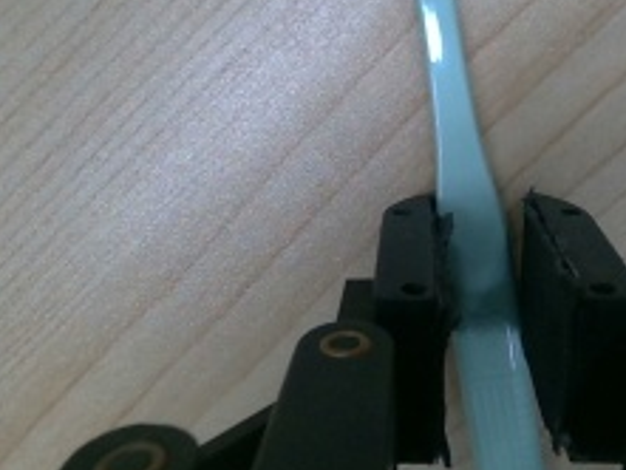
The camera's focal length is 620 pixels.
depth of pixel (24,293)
about 12.9 cm
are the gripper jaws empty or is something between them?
There's a long, smooth handle between the jaws.
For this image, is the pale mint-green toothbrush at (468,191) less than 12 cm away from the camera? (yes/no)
yes
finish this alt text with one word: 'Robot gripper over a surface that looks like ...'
Wood
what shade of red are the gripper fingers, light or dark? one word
Black
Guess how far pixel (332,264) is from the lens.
about 11.5 cm
